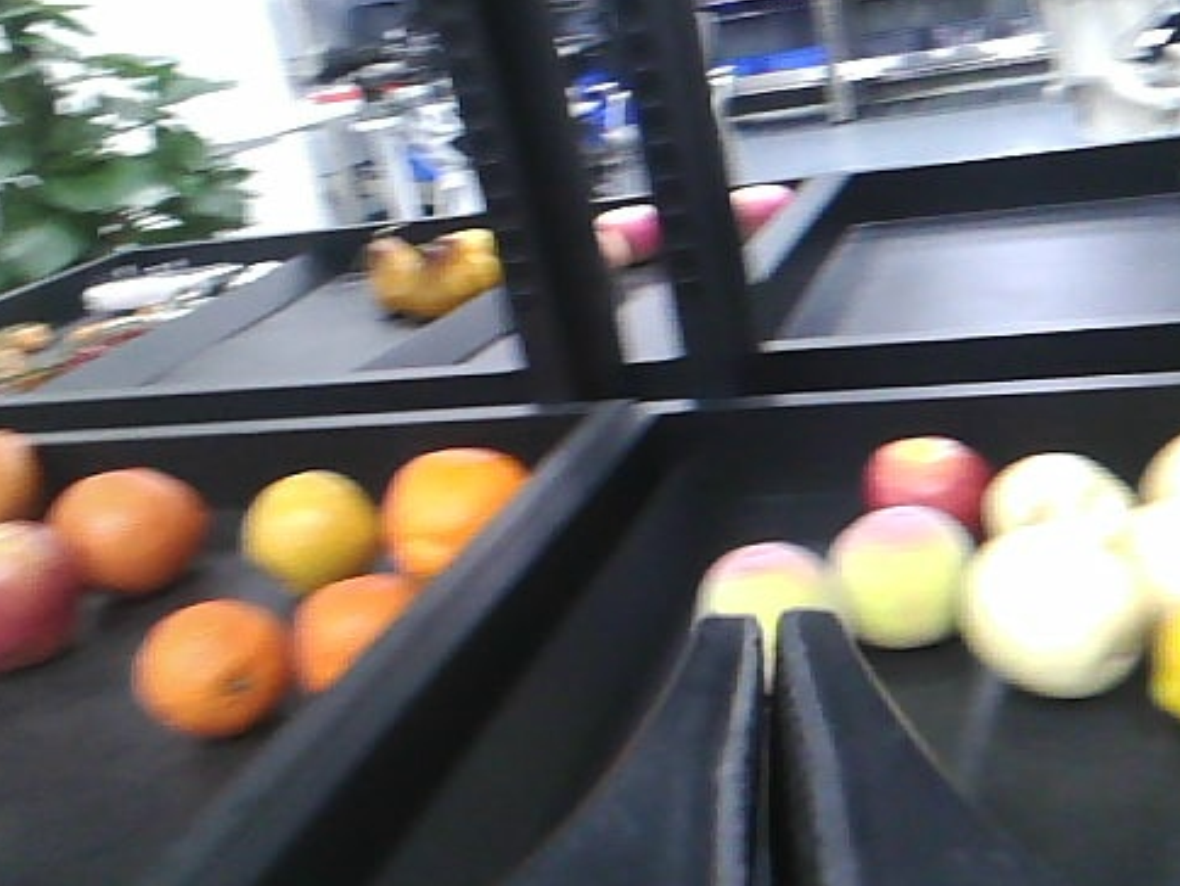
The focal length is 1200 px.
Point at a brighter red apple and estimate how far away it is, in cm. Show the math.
Pixel: (30, 570)
Edge pixels: (32, 522), (32, 663)
Apparent size = 663 − 522 = 141 px
Real size ≈ 9.3 cm
Distance from the camera = focal length × real size ÷ apparent size = 1200 × 9.3 ÷ 141 = 79.1 cm
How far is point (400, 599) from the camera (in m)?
0.67
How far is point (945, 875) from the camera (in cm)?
7.4
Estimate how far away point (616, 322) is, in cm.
96.6
